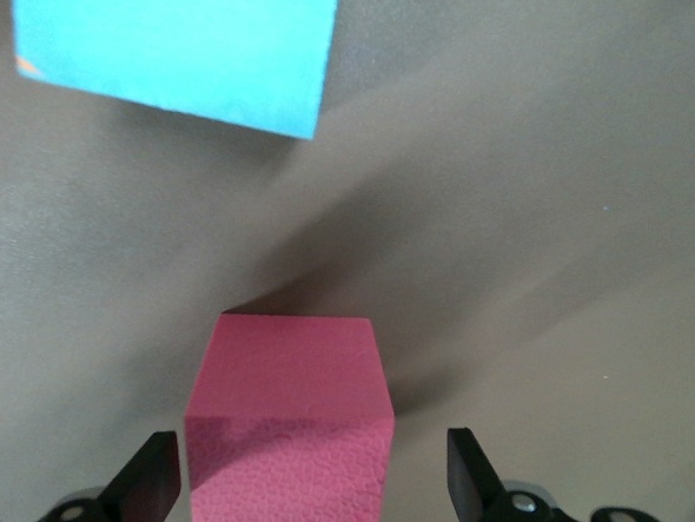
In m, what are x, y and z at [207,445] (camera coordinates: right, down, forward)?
(-0.040, 0.053, 0.128)

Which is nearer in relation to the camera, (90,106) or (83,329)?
(90,106)

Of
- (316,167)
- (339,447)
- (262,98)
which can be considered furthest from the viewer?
(316,167)

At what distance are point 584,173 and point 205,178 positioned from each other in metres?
0.137

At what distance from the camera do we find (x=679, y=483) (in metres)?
0.230

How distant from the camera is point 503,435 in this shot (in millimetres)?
211

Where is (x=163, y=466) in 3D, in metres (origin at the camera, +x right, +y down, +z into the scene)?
(-0.055, 0.061, 0.134)

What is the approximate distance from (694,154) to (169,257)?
19.7 cm

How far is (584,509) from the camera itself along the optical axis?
23.3cm

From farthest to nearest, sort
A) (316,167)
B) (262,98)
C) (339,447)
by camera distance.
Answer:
(316,167)
(339,447)
(262,98)

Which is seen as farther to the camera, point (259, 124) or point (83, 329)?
point (83, 329)

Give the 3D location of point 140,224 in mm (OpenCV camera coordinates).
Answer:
(-75, -13, 164)

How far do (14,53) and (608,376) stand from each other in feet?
0.842

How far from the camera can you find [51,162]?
15.3 centimetres

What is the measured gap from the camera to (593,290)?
18.6cm

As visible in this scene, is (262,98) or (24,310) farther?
(24,310)

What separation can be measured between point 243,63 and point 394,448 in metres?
0.177

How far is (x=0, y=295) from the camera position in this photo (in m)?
0.169

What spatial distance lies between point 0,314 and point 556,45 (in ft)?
0.731

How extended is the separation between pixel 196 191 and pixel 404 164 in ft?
0.243

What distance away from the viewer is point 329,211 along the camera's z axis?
0.546 feet

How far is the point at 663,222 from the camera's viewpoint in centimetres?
17.7

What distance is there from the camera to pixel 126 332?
0.586ft
